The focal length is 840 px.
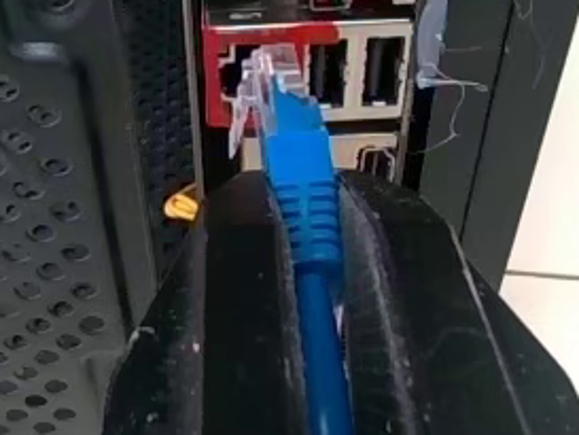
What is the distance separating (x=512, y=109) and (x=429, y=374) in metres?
0.082

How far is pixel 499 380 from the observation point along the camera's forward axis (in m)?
0.067

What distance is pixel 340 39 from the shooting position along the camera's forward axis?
12.7 cm

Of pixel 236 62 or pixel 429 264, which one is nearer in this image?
pixel 429 264

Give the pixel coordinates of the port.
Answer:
(249, 66)

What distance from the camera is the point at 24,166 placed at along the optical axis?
0.134m

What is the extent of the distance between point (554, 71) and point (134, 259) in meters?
0.079

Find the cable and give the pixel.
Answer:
[304,221]

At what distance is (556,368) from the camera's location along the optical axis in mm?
69

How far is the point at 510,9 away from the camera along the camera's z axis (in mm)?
124

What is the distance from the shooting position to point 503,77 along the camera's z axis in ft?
0.437

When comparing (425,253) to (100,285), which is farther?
(100,285)

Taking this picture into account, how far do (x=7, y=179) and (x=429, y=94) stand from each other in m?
0.070

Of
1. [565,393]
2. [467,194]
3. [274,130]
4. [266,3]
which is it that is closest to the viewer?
[565,393]

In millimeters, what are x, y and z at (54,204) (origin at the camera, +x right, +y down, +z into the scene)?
(-40, -2, 141)

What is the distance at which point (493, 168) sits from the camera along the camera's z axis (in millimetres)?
147

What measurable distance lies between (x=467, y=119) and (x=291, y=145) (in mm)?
50

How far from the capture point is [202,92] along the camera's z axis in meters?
0.131

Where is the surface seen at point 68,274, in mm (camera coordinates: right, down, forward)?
(-41, 11, 154)
